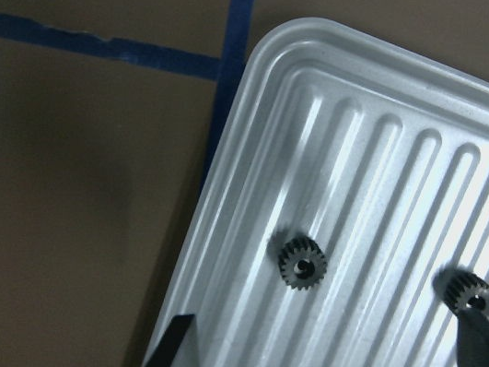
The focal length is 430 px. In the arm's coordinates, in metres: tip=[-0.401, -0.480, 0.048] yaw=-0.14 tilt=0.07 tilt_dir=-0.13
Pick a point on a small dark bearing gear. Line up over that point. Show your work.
Small dark bearing gear: pixel (302, 259)
Going straight down, the gripper lands at: (313, 286)
Offset right in the image ≈ -0.005 m
Offset up in the image ≈ 0.011 m
Image right, in the arm's axes = (cos(yaw), sin(yaw)) = (cos(-0.14), sin(-0.14)) = (0.990, -0.140)
Image up, in the arm's axes = (-sin(yaw), cos(yaw)) = (0.140, 0.990)
Move = offset right × image right + offset up × image up = -0.005 × (0.990, -0.140) + 0.011 × (0.140, 0.990) = (-0.003, 0.012) m
Goal = tip + move = (-0.401, -0.480) + (-0.003, 0.012) = (-0.404, -0.468) m
Distance to move = √((-0.003)² + 0.012²) = 0.012 m
Lined up to begin with (within 0.02 m)? 0.012 < 0.02, so yes
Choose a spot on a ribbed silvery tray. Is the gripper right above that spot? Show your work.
Ribbed silvery tray: pixel (363, 147)
Going straight down, the gripper lands at: (313, 286)
Offset right in the image ≈ 0.025 m
Offset up in the image ≈ 0.062 m
Image right, in the arm's axes = (cos(yaw), sin(yaw)) = (cos(-0.14), sin(-0.14)) = (0.990, -0.140)
Image up, in the arm's axes = (-sin(yaw), cos(yaw)) = (0.140, 0.990)
Move = offset right × image right + offset up × image up = 0.025 × (0.990, -0.140) + 0.062 × (0.140, 0.990) = (0.033, 0.058) m
Goal = tip + move = (-0.401, -0.480) + (0.033, 0.058) = (-0.368, -0.422) m
Distance to move = √(0.033² + 0.058²) = 0.067 m
Lined up (within 0.02 m)? 0.067 ≥ 0.02, so no
